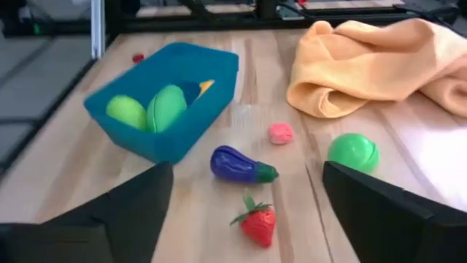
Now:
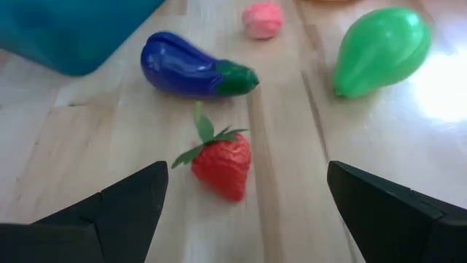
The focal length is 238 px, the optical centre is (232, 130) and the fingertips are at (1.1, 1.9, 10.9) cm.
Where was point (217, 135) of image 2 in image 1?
[256, 207]
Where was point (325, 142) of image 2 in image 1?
[321, 214]
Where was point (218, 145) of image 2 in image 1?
[257, 213]
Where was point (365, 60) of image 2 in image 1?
[343, 162]
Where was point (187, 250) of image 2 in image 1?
out of view
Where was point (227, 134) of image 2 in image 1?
[262, 206]
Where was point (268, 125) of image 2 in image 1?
[284, 201]
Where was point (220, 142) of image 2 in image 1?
[258, 211]
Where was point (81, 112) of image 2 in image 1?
[172, 190]
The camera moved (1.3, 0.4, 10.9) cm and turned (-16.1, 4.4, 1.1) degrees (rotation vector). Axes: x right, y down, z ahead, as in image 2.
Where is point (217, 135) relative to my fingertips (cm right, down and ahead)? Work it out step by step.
In image 1: (256, 207)
Lens distortion: small
With the camera's turn undone = (256, 207) rotated by (16.1, -4.4, -1.1) degrees = (238, 137)
Disparity in x = 238 - 217 = 21 px
Pixels from centre = 238 - 232 = 6 px
Depth = (focal length * move right - pixels from centre * move ahead) / disparity = (238 * 1.3 - 6 * 10.9) / 21 = (309.4 - 65.4) / 21 = 244 / 21 = 11.6 cm
Right of the camera = (x - centre x) * depth / focal length = (217 - 232) * 11.6 / 238 = -0.7 cm
Down from the camera = (y - centre y) * depth / focal length = (135 - 130) * 11.6 / 238 = 0.2 cm
Offset = (right, down, depth) - fingertips = (-0.7, 0.2, 11.6) - (1.1, 1.9, 10.9) = (-1.8, -1.7, 0.7) cm
Between the fingers? maybe
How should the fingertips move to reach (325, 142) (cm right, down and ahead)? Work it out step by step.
In image 1: (321, 214)
Lens distortion: small
With the camera's turn undone = (321, 214) rotated by (16.1, -4.4, -1.1) degrees = (297, 141)
Disparity in x = 297 - 325 = -28 px
Pixels from centre = 297 - 232 = 65 px
Depth = (focal length * move right - pixels from centre * move ahead) / disparity = (238 * 1.3 - 65 * 10.9) / (-28) = (309.4 - 708.5) / (-28) = -399.1 / (-28) = 14.3 cm
Right of the camera = (x - centre x) * depth / focal length = (325 - 232) * 14.3 / 238 = 5.6 cm
Down from the camera = (y - centre y) * depth / focal length = (142 - 130) * 14.3 / 238 = 0.7 cm
Offset = (right, down, depth) - fingertips = (5.6, 0.7, 14.3) - (1.1, 1.9, 10.9) = (4.5, -1.2, 3.4) cm
Between the fingers? no
